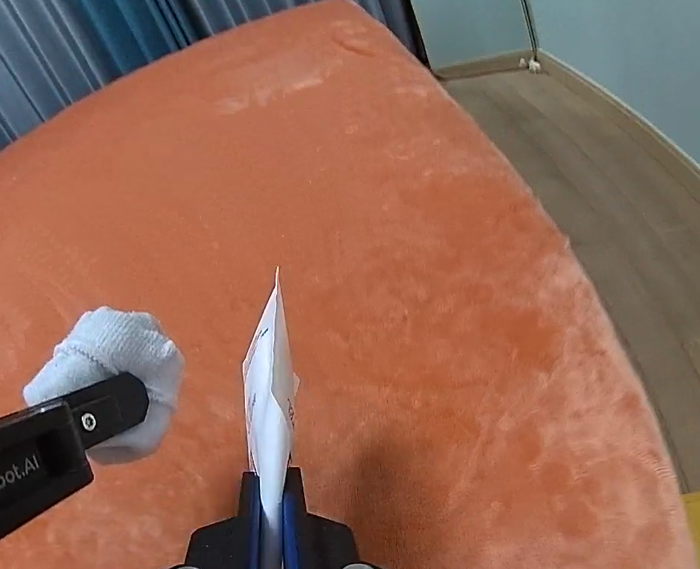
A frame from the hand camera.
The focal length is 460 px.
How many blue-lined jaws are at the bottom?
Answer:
There are two blue-lined jaws.
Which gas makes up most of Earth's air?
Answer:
Nitrogen.
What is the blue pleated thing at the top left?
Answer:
A curtain.
What is the depth separation between the white hotel paper packet located at (273, 393) and the surface at (37, 224), the farther of the two? Give it in inches.
Answer:
18.7in
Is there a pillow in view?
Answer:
No, no pillow is visible.
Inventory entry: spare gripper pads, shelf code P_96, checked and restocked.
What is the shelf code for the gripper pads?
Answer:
The shelf code is P_96.
